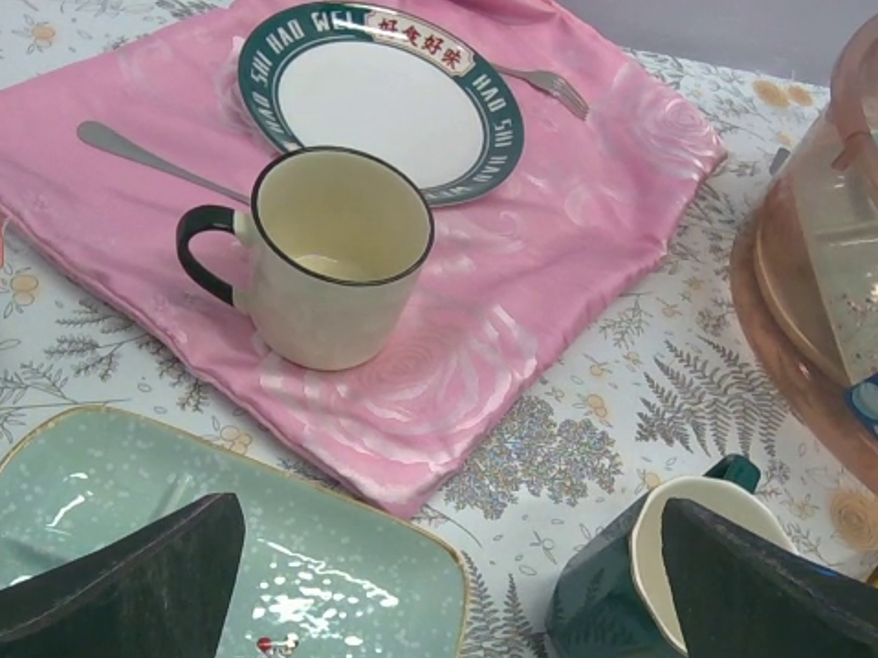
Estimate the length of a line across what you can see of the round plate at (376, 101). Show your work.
Real size ~ 20.0 cm
Opposite edges: (244, 45), (523, 147)
Apparent size = sqrt((523 - 244)**2 + (147 - 45)**2) = 297 px
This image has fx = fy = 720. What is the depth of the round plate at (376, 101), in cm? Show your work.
Depth = focal length * real size / apparent size = 720 * 20.0 / 297 = 48.5 cm
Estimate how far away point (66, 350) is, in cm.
36.6
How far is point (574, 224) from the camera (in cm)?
51.7
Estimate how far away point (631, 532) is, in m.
0.28
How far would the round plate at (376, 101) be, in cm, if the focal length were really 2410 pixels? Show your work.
Depth = focal length * real size / apparent size = 2410 * 20.0 / 297 = 162.3 cm
